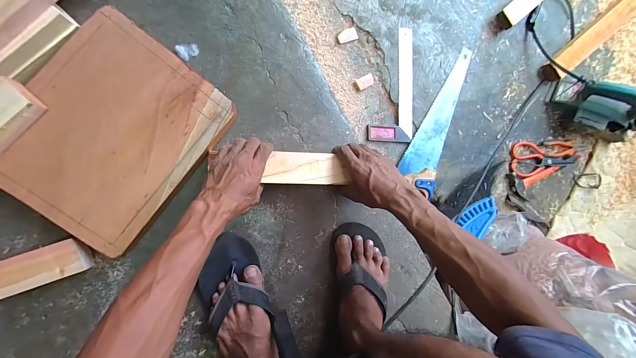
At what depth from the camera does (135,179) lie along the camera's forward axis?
0.442m

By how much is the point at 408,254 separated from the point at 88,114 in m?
0.633

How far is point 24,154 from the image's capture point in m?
0.411

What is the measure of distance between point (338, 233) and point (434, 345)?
0.281 metres

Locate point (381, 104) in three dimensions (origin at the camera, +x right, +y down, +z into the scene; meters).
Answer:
(0.167, -0.196, 0.713)

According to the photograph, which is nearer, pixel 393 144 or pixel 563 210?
pixel 393 144

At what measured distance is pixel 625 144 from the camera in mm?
828

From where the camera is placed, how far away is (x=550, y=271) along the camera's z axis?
0.563m

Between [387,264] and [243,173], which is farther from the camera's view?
[387,264]

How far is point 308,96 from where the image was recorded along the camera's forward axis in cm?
53.6

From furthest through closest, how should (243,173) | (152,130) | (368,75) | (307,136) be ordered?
(368,75) > (307,136) > (152,130) > (243,173)

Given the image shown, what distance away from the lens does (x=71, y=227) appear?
42.7 cm

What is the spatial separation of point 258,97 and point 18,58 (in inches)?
14.08

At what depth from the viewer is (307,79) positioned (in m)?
0.536

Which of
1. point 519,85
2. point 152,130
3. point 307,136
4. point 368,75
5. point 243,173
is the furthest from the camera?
point 519,85

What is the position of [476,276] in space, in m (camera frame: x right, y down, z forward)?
(0.197, 0.120, 0.336)

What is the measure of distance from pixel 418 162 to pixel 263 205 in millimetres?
420

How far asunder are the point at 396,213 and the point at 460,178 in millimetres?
421

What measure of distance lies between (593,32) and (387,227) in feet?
2.793

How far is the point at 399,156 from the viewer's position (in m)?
0.709

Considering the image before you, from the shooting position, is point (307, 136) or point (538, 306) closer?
point (538, 306)

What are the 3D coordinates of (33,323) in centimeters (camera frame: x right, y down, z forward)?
(-47.4, 24.0, 45.2)

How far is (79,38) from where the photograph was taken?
43.3cm
